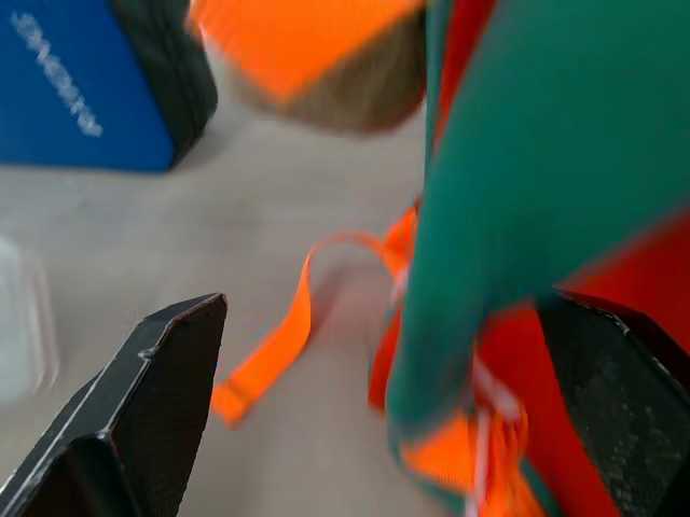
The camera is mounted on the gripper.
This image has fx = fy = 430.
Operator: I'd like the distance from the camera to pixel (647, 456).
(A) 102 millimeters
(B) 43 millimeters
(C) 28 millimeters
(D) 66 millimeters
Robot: (D) 66 millimeters
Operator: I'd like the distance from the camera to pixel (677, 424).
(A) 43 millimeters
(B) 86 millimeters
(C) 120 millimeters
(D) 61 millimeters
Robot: (D) 61 millimeters
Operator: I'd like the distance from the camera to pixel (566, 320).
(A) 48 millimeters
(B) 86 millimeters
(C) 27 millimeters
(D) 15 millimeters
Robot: (B) 86 millimeters
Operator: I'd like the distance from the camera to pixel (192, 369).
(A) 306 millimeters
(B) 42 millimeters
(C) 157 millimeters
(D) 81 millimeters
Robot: (D) 81 millimeters
